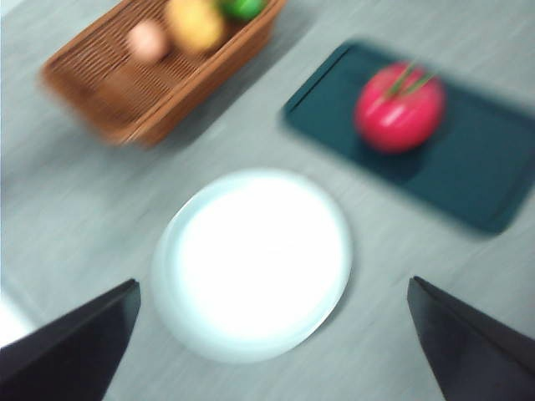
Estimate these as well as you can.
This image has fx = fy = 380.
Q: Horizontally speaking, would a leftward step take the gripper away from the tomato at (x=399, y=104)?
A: yes
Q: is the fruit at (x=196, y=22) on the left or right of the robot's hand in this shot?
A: left
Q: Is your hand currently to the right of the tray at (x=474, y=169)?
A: no
